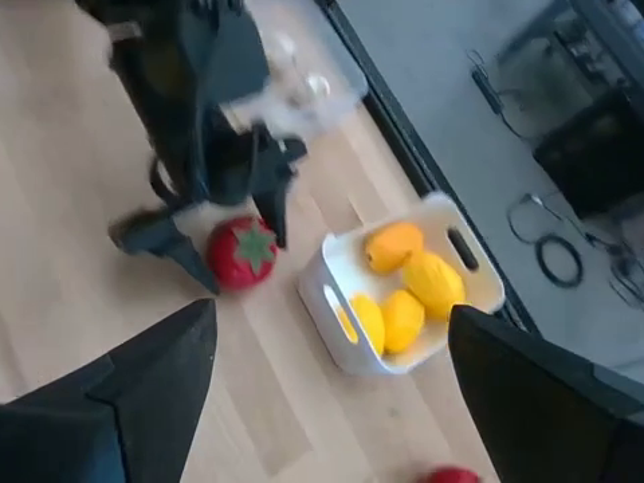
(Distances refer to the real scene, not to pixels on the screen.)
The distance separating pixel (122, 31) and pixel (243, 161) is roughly 0.121 m.
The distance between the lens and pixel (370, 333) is 0.419 m.
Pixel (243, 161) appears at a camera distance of 0.312 m.
